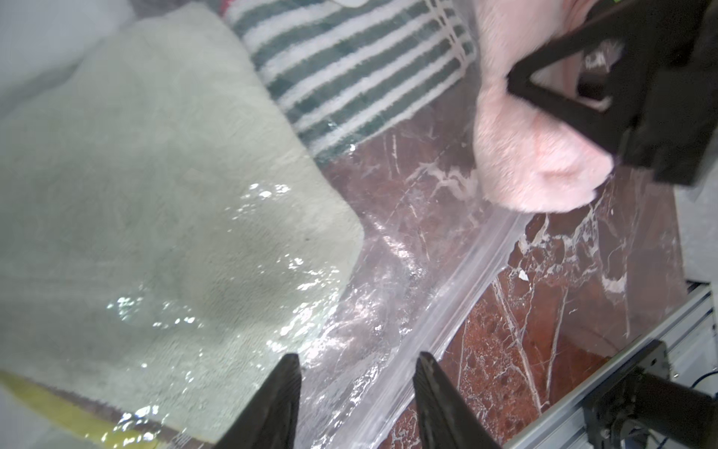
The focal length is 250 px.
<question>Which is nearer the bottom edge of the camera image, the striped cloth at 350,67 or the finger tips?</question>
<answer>The finger tips.</answer>
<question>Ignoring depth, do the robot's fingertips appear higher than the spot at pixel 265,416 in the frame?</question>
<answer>Yes.</answer>
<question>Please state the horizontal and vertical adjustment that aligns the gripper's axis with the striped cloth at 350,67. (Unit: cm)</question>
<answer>Left by 0.4 cm, up by 9.8 cm.</answer>
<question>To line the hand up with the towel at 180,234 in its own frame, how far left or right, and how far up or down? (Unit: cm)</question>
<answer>Left by 8.5 cm, up by 2.9 cm.</answer>
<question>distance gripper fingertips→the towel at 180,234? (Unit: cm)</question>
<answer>10.0 cm.</answer>
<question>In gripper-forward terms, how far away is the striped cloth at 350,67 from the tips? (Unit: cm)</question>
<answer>11.7 cm.</answer>
